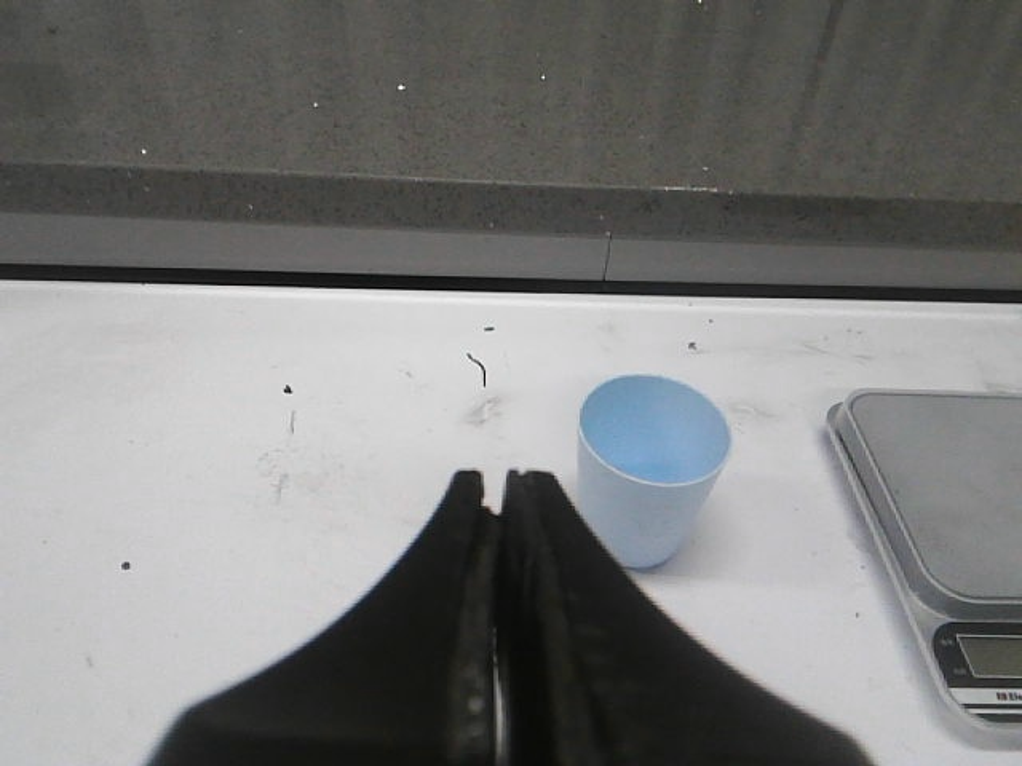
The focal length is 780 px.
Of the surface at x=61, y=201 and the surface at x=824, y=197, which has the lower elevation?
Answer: The surface at x=61, y=201
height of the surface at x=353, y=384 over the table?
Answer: 0.0 cm
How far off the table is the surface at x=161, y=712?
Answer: 0.0 cm
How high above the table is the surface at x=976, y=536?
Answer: 3.8 cm
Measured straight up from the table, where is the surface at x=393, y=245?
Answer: 3.7 cm
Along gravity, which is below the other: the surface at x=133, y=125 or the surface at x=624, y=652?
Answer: The surface at x=133, y=125
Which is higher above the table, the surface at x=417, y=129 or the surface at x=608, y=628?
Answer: The surface at x=608, y=628
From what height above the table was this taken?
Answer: 35.6 cm
